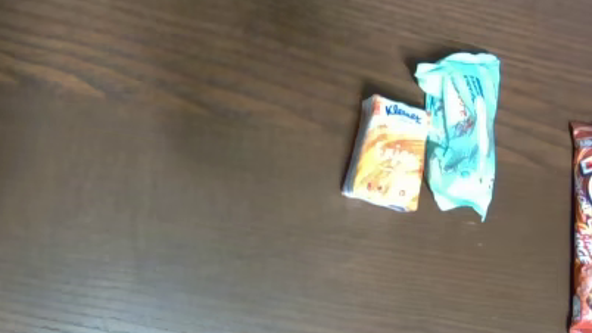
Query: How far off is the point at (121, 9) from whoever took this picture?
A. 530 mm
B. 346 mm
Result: B
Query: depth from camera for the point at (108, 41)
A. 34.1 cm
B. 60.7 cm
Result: A
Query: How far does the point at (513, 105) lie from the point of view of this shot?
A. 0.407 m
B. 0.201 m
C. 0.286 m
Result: A
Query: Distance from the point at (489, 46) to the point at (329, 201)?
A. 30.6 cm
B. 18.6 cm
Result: B
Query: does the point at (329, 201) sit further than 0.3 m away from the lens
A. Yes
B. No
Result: A
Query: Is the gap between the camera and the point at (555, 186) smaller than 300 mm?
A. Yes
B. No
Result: B
